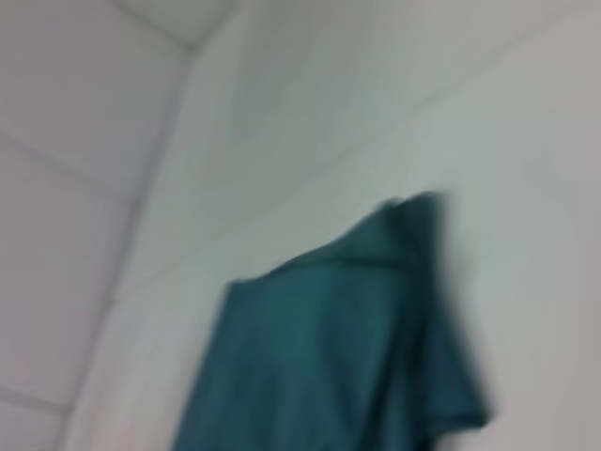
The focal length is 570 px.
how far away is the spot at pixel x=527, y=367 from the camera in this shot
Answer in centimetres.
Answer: 29.8 centimetres
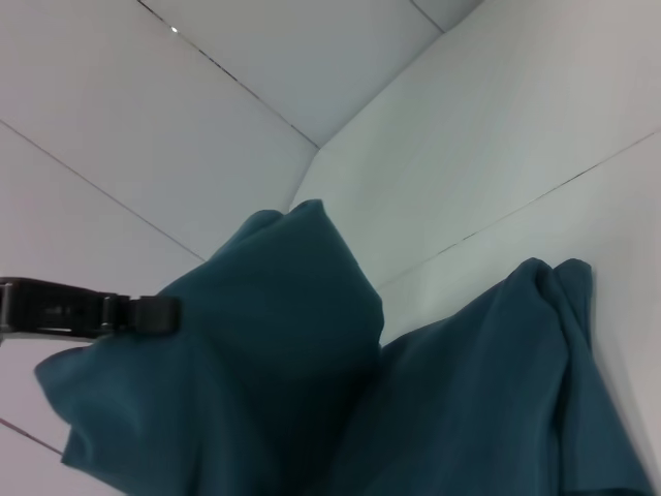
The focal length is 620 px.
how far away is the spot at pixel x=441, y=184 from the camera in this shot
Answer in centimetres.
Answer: 68.8 centimetres
